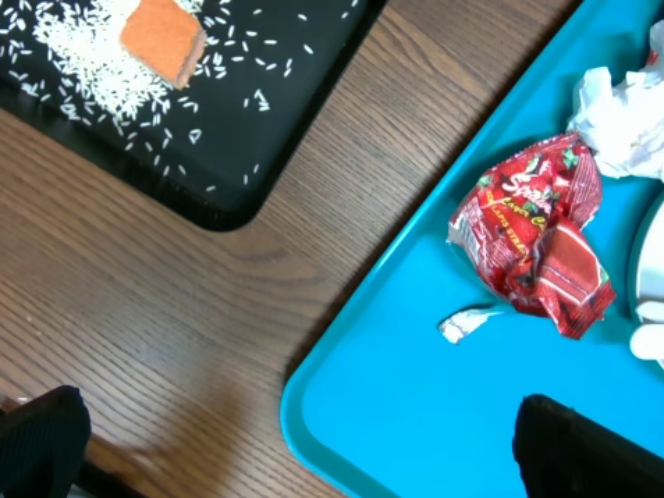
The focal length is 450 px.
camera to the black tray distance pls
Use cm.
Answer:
28.2
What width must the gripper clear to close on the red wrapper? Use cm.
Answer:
11.1
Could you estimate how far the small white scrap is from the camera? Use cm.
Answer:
30.2
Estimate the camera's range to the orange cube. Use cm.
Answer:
25.1
